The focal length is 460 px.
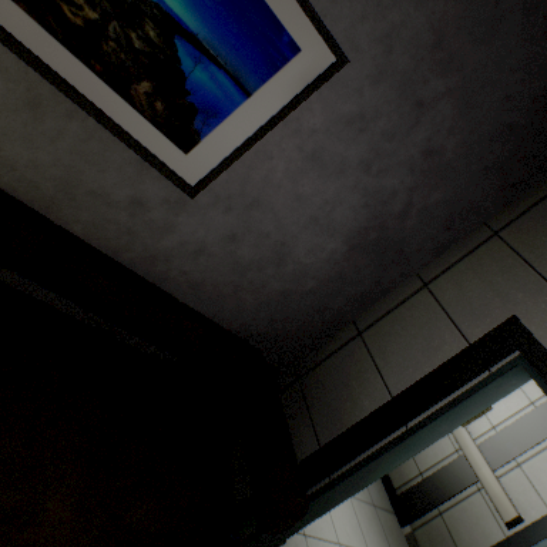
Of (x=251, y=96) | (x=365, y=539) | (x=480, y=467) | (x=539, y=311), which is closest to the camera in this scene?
(x=251, y=96)

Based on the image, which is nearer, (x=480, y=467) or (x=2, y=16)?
(x=2, y=16)

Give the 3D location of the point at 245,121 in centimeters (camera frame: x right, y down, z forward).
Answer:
(-11, -64, 187)

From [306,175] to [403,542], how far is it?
4523 mm

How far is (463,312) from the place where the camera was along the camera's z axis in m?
2.40

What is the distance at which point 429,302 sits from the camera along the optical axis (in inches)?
101

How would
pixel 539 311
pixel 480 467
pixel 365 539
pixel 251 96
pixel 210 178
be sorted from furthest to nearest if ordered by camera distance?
pixel 480 467, pixel 365 539, pixel 539 311, pixel 210 178, pixel 251 96

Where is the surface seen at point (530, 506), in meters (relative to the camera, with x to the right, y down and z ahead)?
(2.50, 2.23, 4.50)

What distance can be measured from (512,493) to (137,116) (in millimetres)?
4970

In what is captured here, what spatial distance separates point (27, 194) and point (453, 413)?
84.9 inches

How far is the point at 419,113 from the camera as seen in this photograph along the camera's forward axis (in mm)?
2029

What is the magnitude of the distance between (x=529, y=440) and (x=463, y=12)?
4.47 metres

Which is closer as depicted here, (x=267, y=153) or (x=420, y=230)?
(x=267, y=153)

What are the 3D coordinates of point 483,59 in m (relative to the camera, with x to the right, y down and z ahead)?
(0.95, -0.97, 1.92)

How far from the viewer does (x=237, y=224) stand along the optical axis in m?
2.21

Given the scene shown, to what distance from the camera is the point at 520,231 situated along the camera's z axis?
94.7 inches

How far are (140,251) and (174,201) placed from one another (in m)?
0.31

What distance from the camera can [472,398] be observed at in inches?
86.4

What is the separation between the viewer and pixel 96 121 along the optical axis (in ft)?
5.76

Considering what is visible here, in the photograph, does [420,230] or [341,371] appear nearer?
[420,230]

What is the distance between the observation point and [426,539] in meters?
4.97

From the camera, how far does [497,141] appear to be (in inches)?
87.9

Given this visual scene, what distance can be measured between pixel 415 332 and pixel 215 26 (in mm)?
1834
